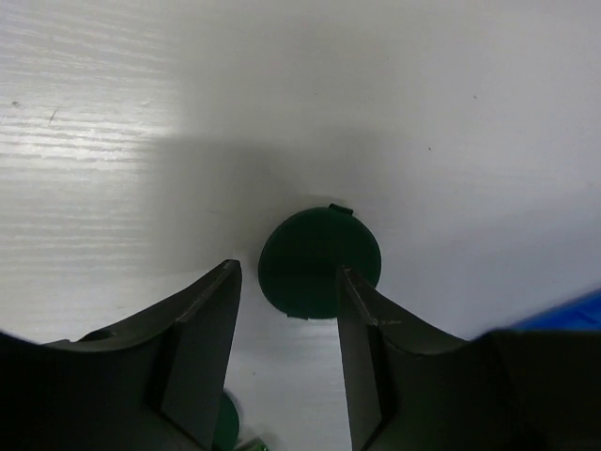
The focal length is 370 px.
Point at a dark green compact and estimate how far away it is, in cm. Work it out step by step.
Position in the image: (317, 240)
Edges: (269, 300), (365, 225)
Apparent size = √((365 − 269)² + (300 − 225)²) = 122 px
Physical size ≈ 5.1 cm
Depth = focal length × physical size ÷ apparent size = 370 × 5.1 ÷ 122 = 15.5 cm
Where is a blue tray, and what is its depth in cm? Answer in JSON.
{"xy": [578, 315], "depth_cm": 19.7}
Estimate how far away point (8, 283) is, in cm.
13.6
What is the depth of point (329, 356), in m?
0.18
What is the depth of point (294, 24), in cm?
13.1
